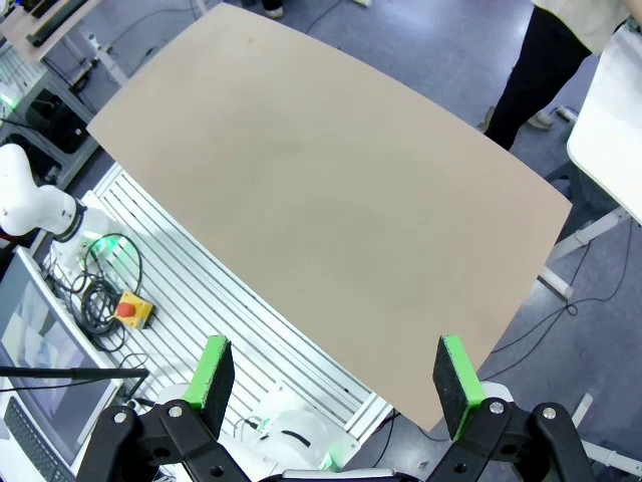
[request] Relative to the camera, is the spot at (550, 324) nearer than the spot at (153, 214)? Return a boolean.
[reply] false
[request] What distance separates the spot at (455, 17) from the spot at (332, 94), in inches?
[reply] It comes to 74.7 inches.
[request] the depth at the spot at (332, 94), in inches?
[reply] 32.6 inches from the camera.
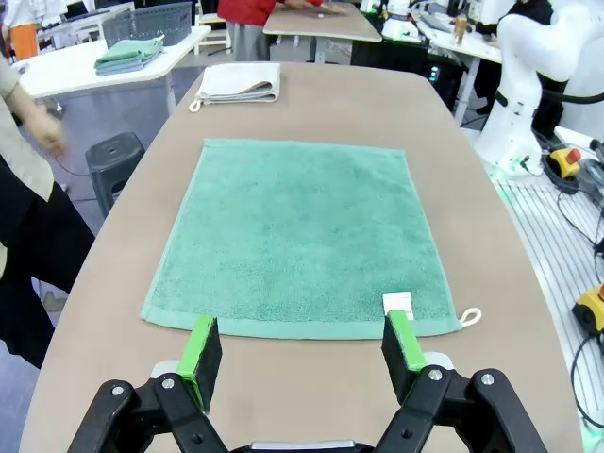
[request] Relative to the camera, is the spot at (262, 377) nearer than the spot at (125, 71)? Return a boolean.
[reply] true
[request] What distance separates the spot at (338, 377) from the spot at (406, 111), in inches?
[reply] It comes to 22.6 inches.
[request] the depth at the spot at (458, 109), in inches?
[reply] 74.5 inches from the camera.
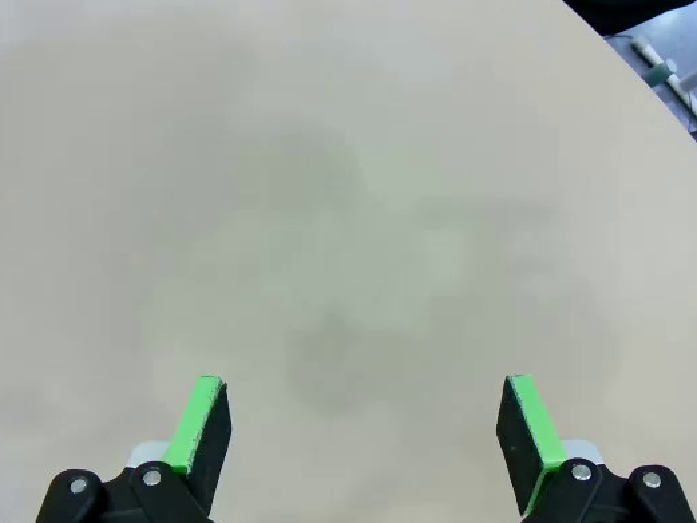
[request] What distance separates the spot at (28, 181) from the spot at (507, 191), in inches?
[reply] It comes to 11.5 inches.
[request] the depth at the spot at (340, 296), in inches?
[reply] 10.4 inches from the camera.
